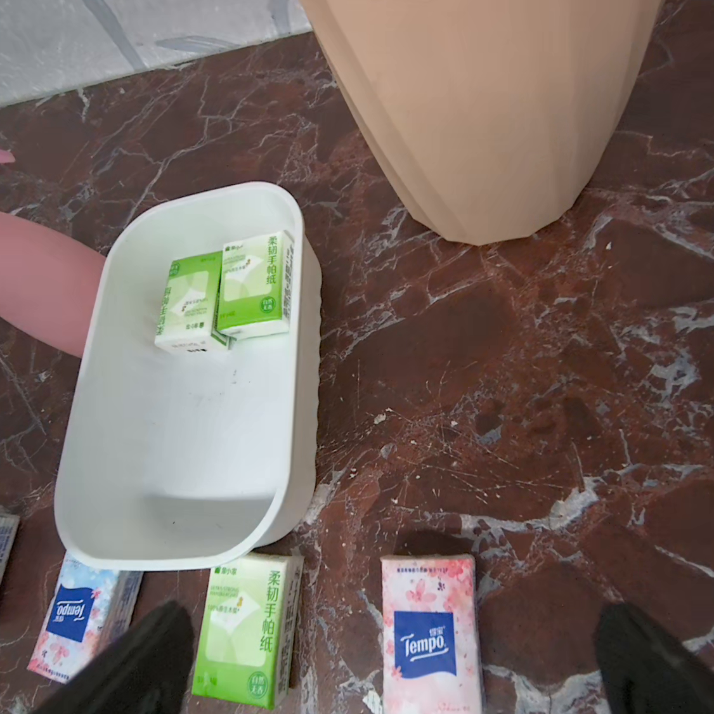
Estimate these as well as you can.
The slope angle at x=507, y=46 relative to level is 82 deg.
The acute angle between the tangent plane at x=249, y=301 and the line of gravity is 86 deg.
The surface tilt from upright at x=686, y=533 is 90 deg.
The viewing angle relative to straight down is 29 deg.
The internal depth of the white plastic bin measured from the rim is 62 mm.
